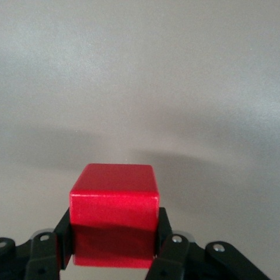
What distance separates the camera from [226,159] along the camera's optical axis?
0.269m

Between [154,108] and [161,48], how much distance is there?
0.065 meters

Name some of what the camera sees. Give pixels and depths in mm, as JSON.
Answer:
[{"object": "red block", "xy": [114, 205], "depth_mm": 124}]

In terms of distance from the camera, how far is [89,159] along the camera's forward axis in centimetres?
27.7

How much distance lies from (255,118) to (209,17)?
119mm

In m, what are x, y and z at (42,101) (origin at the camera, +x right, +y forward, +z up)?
(-0.116, 0.265, 0.046)

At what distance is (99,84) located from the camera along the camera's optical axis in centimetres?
25.7

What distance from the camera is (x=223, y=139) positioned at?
0.865ft

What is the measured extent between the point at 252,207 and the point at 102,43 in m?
0.262

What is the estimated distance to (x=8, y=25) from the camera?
0.248 meters

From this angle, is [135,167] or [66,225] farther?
[135,167]

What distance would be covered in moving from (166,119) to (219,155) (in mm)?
76

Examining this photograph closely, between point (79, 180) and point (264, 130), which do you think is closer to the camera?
point (79, 180)

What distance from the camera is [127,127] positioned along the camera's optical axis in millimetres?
266

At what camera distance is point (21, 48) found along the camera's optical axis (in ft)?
0.829

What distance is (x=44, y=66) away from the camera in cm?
25.6

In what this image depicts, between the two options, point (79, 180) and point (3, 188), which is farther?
point (3, 188)

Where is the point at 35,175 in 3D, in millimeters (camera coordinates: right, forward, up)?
(-136, 286, -46)
